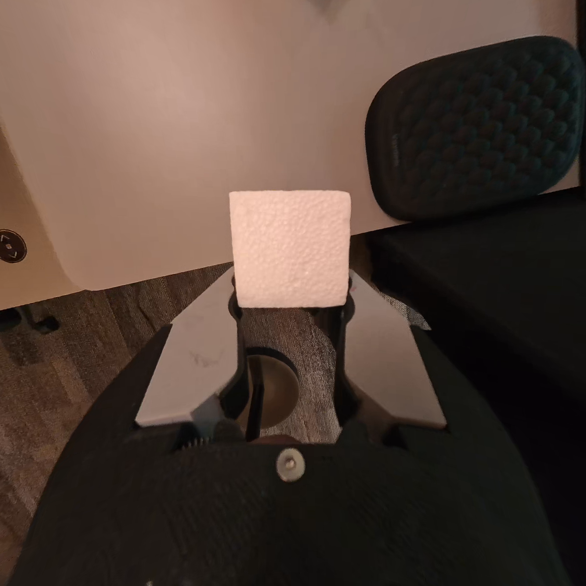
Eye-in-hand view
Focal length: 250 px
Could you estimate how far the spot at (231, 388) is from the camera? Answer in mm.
69

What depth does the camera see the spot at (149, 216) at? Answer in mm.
229

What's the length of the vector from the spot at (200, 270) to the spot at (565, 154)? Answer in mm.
1022

